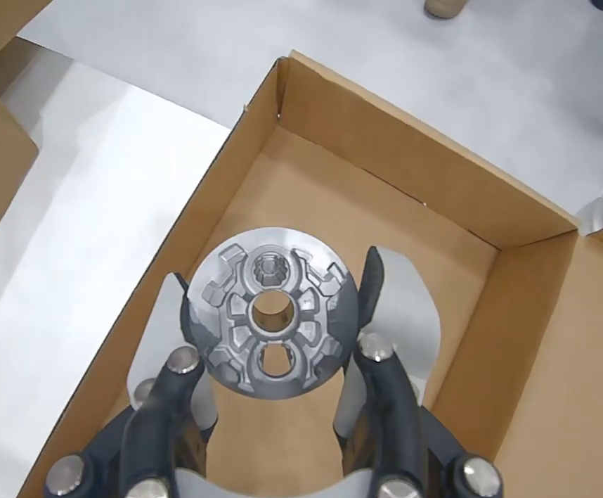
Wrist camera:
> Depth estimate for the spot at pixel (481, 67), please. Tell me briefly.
The estimated depth of the spot at pixel (481, 67) from the camera is 0.994 meters.
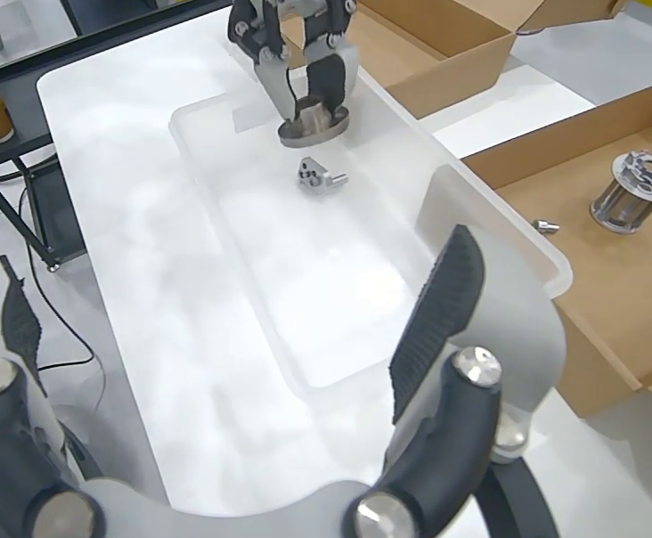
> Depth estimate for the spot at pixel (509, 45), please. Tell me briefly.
The estimated depth of the spot at pixel (509, 45) from the camera is 0.510 meters.
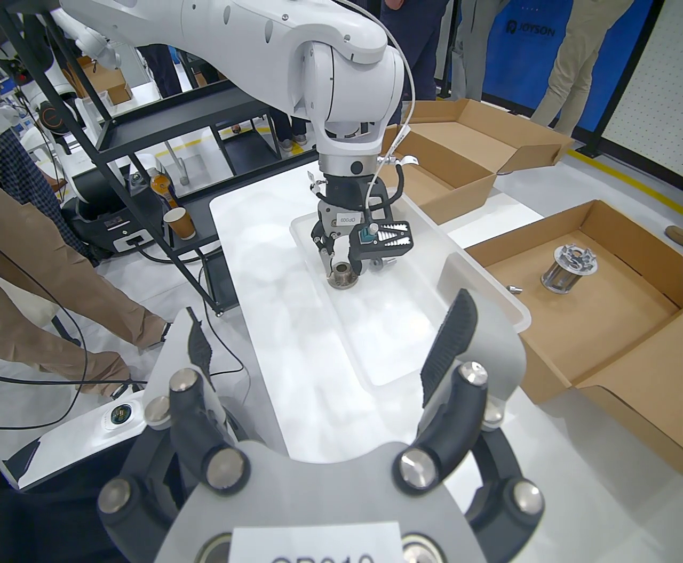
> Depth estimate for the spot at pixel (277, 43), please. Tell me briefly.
The estimated depth of the spot at pixel (277, 43) from the camera is 0.233 meters.
